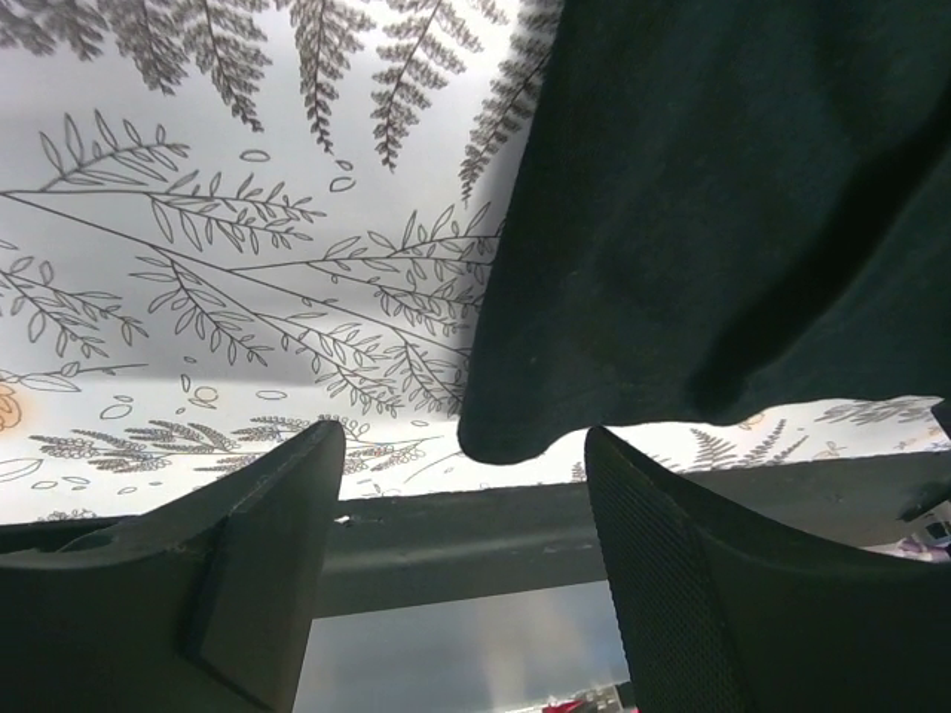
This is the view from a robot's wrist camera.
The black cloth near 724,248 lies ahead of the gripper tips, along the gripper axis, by 36 mm.
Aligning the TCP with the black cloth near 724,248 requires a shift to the right.
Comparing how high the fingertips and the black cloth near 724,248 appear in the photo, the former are lower.
